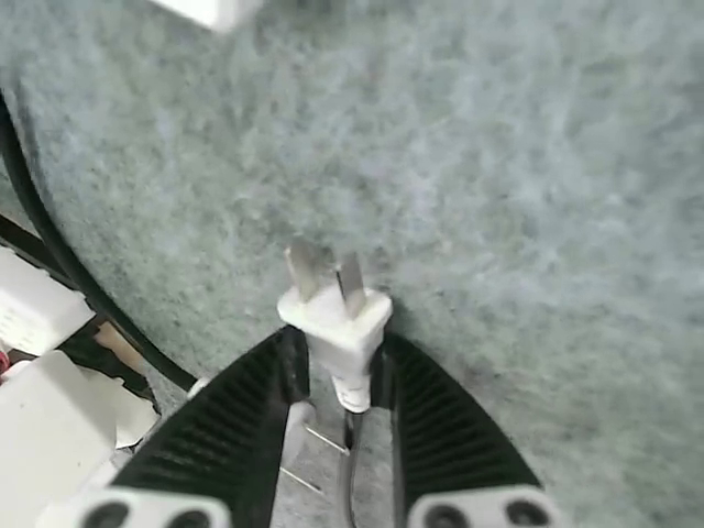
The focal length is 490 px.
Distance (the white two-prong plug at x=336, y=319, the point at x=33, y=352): 12.8 cm
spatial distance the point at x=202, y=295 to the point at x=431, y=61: 9.4 cm
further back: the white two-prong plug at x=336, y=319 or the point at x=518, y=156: The white two-prong plug at x=336, y=319
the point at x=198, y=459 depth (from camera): 8.5 cm
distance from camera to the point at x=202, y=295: 14.0 cm
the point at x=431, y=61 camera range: 7.7 cm
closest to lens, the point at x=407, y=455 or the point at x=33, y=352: The point at x=407, y=455
